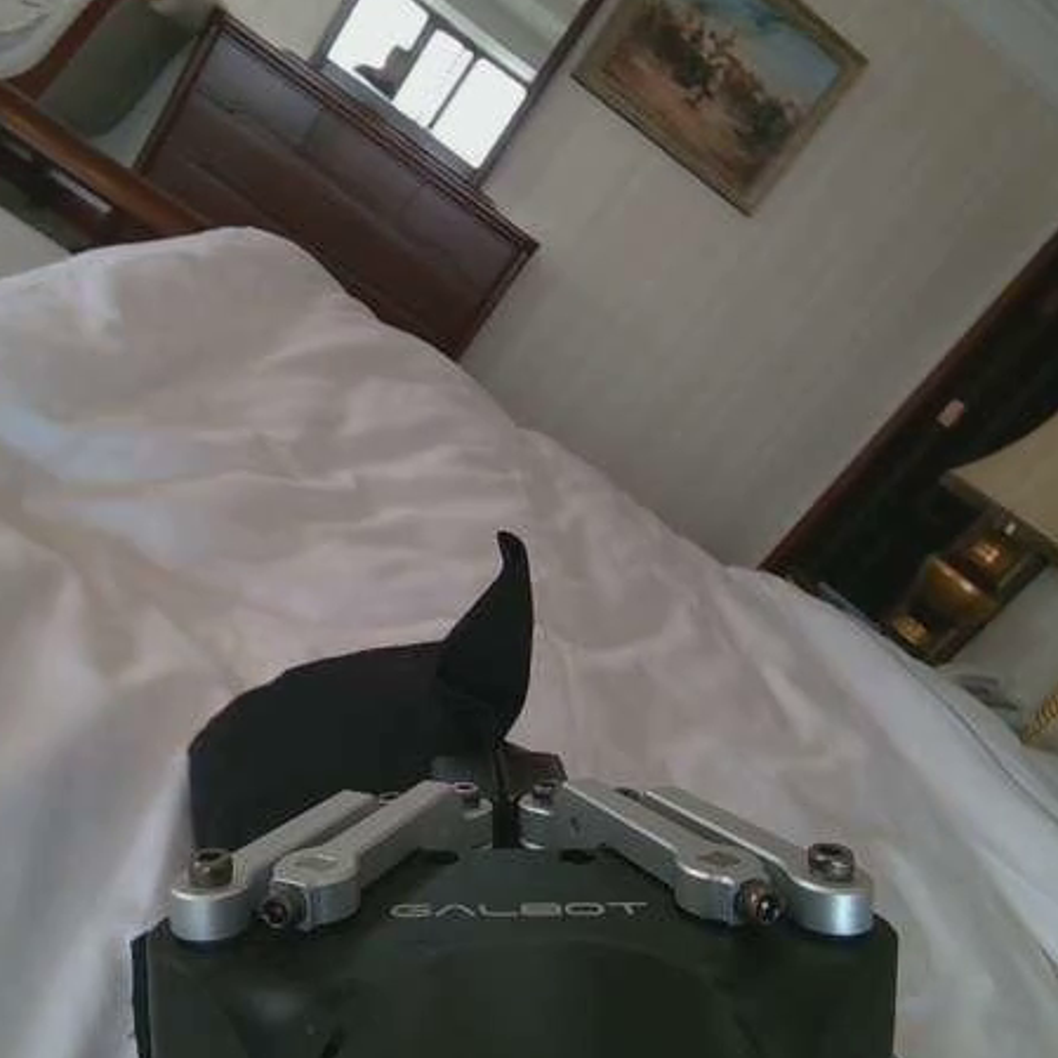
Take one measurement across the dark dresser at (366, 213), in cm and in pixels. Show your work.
Actual size: about 112.1 cm
Edges: (178, 89), (496, 300)
Size in the image = sqrt((496 - 178)^2 + (300 - 89)^2) = 382 px
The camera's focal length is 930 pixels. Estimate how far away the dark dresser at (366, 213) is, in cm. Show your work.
Depth = focal length * actual size / size in the image = 930 * 112.1 / 382 = 272.9 cm
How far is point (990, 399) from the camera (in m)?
3.413
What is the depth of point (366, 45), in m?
3.068
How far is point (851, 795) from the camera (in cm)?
87.8
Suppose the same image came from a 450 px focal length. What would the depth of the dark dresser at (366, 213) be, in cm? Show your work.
Depth = focal length * actual size / size in the image = 450 * 112.1 / 382 = 132.1 cm
